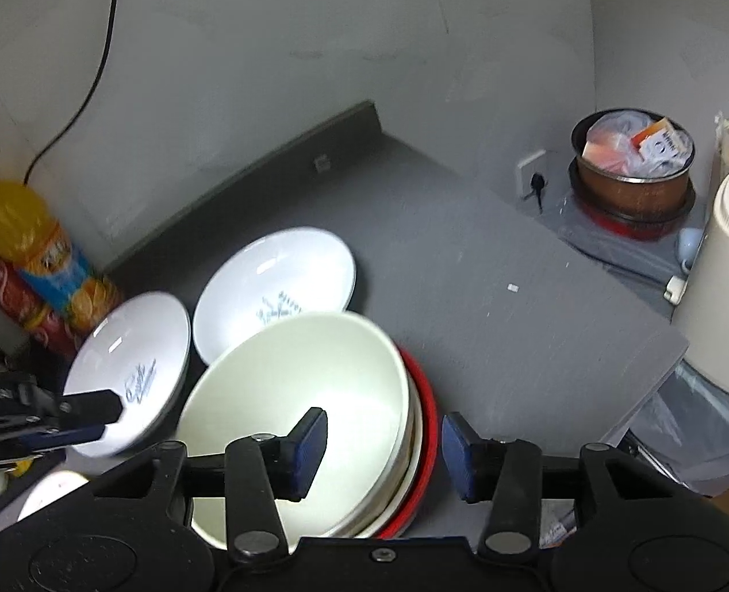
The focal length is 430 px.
Tell me how far into the scene the spot at pixel (242,507) sits, measured from the camera.

6.4 centimeters.

Find which of the spot at pixel (352,458) and the spot at pixel (698,146) lies farther from the camera.

The spot at pixel (698,146).

Checking: how far is the spot at pixel (108,84) from my camera right now?

38.0 centimeters.

